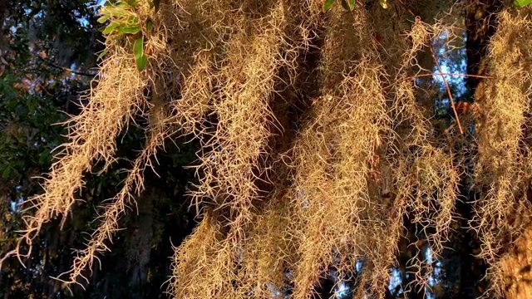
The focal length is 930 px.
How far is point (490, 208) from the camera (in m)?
1.70
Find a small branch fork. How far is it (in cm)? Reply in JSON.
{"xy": [448, 90], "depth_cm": 164.3}
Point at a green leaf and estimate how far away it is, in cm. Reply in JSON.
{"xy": [140, 53], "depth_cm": 151.5}
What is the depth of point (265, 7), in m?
1.65
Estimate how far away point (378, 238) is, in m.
1.67
